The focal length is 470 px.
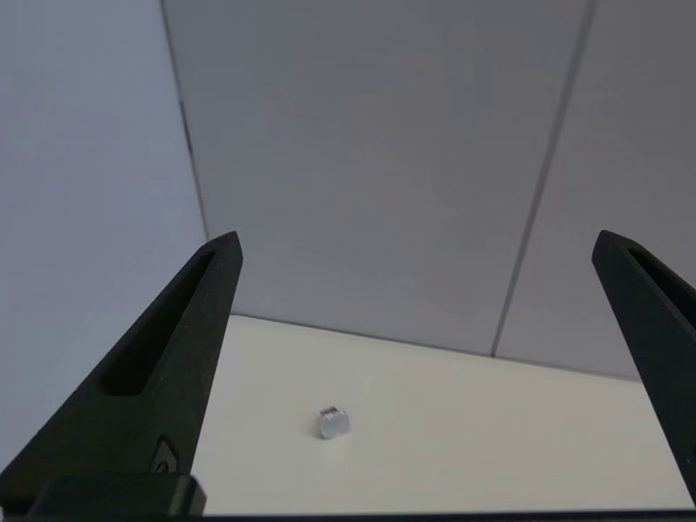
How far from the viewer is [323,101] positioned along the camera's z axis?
0.515 m

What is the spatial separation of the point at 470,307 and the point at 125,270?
419 mm

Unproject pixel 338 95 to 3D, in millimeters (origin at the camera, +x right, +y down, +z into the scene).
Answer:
(-10, -178, 507)

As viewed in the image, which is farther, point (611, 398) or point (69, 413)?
point (611, 398)

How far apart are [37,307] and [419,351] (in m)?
0.449

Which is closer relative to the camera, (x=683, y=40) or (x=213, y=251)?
(x=213, y=251)

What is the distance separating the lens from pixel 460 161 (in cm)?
51.4

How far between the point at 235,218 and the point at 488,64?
1.188 feet

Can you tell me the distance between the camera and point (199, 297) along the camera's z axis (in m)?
0.096

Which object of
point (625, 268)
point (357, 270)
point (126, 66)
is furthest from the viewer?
point (357, 270)

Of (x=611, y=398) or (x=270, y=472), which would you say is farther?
(x=611, y=398)

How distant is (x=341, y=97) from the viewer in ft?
1.666

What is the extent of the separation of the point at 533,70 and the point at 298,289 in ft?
1.334

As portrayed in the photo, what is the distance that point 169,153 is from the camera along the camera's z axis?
0.555 metres

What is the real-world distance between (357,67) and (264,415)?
415mm

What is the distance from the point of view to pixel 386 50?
1.545 feet

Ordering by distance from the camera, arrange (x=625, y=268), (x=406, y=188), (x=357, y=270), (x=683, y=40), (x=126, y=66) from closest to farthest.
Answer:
(x=625, y=268) → (x=683, y=40) → (x=126, y=66) → (x=406, y=188) → (x=357, y=270)

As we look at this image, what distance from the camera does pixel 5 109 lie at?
1.238 ft

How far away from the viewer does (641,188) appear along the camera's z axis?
47.9 cm

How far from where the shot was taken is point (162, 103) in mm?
531

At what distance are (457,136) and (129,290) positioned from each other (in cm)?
39.6

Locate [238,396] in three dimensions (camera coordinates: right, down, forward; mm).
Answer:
(-136, 172, 601)

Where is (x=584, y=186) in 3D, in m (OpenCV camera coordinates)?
(0.261, -0.082, 0.494)
